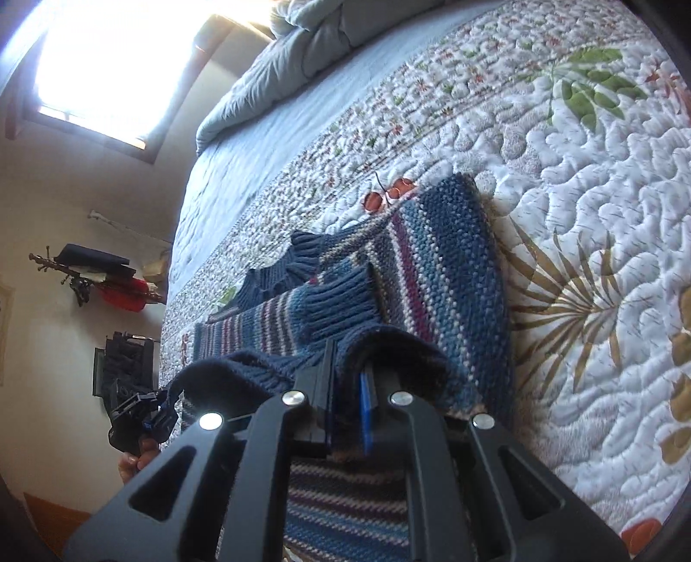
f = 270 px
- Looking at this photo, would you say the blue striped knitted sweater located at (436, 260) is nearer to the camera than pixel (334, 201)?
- Yes
